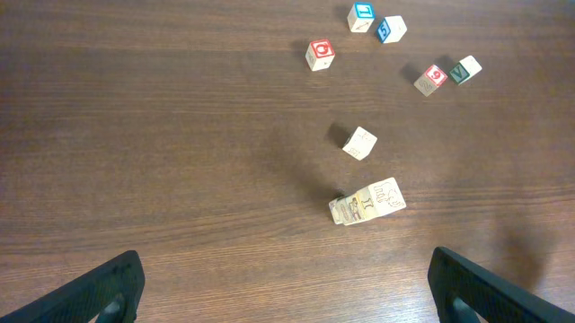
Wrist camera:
1. Suppose you drive the end effector forward by 0.1 m. Would you still come up short of the pale wooden cube at [360, 144]?
(A) Yes (B) No
A
2. what correction lines the end effector up with the block at [320, 54]? horizontal and vertical
(A) left by 0.046 m and up by 0.027 m (B) right by 0.046 m and down by 0.027 m (C) right by 0.046 m and up by 0.027 m (D) left by 0.046 m and down by 0.027 m
C
3. How far do the fingertips need to slide left or right to match up with the pale wooden cube at [360, 144]?
(A) left by 0.097 m (B) right by 0.097 m
B
4. How far in the gripper's pointing direction does the block at [320, 54] lie beyond the fingertips?
(A) 0.378 m (B) 0.798 m
A
